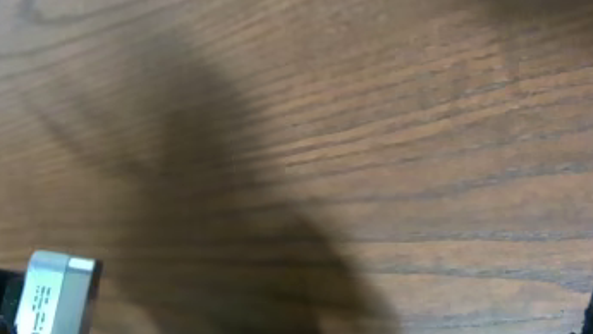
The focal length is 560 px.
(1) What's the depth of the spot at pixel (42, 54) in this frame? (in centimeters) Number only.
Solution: 40.6
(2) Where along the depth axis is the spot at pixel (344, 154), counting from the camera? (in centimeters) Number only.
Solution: 26.8
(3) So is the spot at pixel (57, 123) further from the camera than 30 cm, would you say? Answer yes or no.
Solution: Yes
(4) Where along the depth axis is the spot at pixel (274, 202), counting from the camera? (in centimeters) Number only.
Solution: 28.8
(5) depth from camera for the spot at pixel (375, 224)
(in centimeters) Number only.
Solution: 25.8
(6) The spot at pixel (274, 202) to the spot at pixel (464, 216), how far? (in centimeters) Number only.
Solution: 9.7
